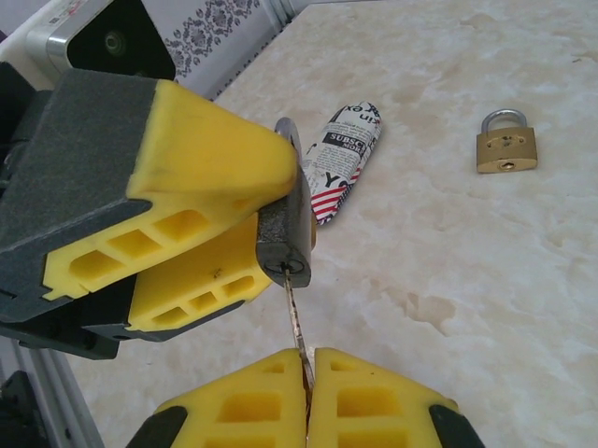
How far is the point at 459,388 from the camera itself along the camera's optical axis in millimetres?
254

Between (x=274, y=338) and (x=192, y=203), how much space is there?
11.02 inches

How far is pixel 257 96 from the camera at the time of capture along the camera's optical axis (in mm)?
601

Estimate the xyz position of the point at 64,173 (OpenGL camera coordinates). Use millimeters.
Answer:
(-51, 12, -79)

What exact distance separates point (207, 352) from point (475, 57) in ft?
1.468

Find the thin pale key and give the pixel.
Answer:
[296,322]

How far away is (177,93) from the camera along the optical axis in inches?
3.48

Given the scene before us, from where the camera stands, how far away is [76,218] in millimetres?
73

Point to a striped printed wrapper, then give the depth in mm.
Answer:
(342, 160), 386 mm

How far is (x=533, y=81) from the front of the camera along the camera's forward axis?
0.376 meters

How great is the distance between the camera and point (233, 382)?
0.072m

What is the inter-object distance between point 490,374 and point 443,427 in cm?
23.3

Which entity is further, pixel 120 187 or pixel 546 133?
pixel 546 133

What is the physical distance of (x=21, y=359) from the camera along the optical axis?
479 millimetres

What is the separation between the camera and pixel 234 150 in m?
0.087

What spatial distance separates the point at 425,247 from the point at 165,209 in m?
0.284

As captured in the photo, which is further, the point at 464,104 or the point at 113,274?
the point at 464,104

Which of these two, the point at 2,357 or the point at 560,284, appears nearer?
the point at 560,284

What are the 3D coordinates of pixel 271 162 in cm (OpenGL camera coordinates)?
(-0.7, 1.6, -9.0)
